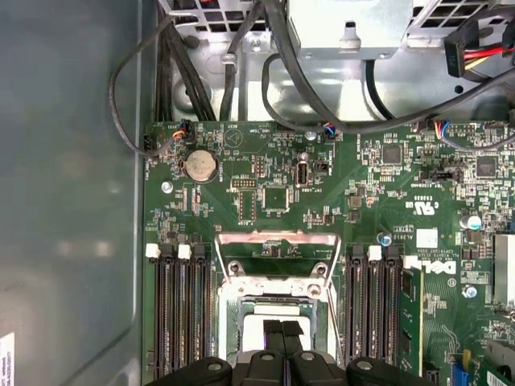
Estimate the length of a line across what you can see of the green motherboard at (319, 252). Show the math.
Actual size: about 21.8 cm
Opposite edges: (146, 252), (497, 254)
Apparent size = sqrt((497 - 146)^2 + (254 - 252)^2) = 351 px
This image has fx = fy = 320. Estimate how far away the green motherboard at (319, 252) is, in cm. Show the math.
Depth = focal length * actual size / apparent size = 320 * 21.8 / 351 = 19.9 cm
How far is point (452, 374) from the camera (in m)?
0.199
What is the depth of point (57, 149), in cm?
13.6
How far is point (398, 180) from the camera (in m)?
0.202
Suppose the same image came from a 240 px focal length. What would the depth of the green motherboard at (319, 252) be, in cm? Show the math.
Depth = focal length * actual size / apparent size = 240 * 21.8 / 351 = 14.9 cm
